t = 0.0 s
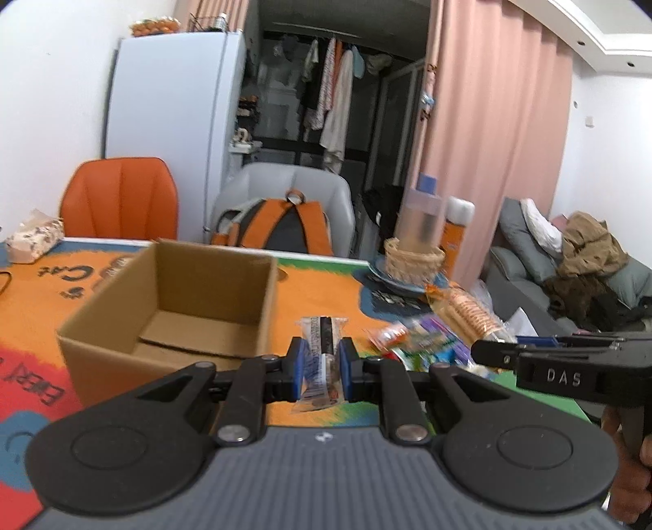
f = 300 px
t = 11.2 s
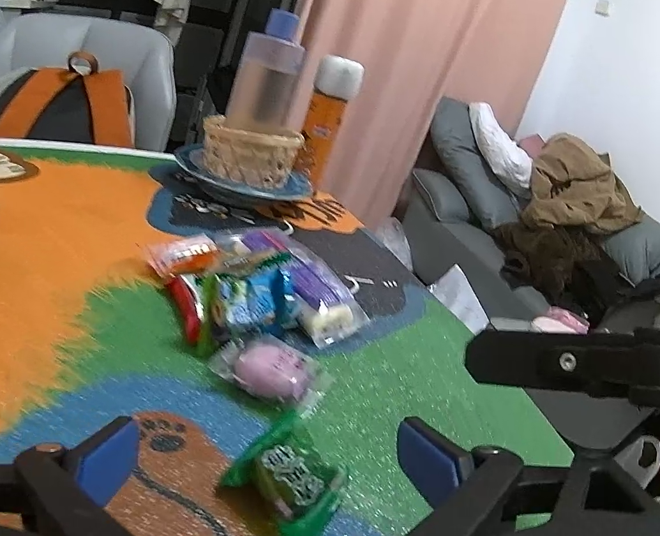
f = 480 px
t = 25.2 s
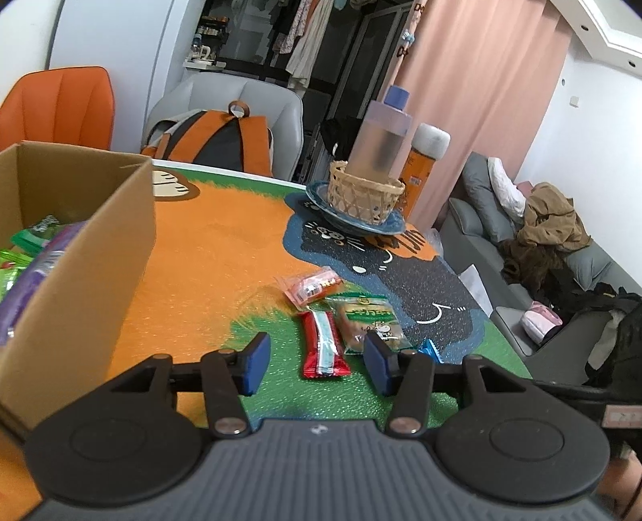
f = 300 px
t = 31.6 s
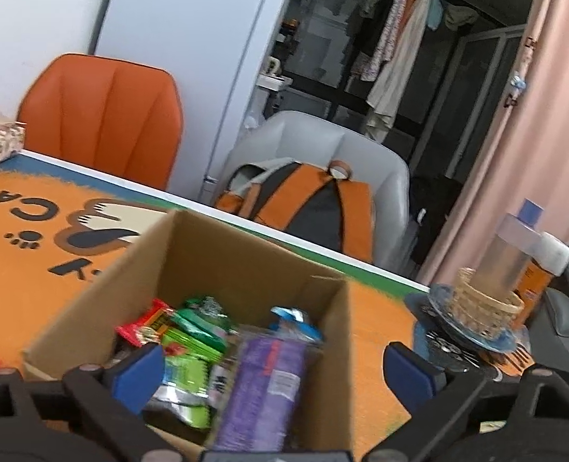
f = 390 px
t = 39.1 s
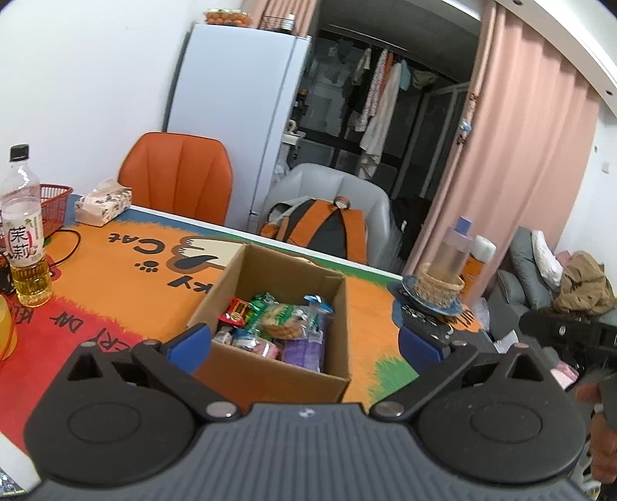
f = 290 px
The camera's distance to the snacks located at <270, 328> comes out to 1.1 ft.
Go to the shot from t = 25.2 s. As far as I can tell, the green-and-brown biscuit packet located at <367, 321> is 0.8 ft from the camera.
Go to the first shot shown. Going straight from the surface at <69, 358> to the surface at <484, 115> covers 7.0 ft.
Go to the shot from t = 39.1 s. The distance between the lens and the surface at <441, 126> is 8.1 ft.
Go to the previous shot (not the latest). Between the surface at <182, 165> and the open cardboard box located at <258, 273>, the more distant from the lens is the surface at <182, 165>.
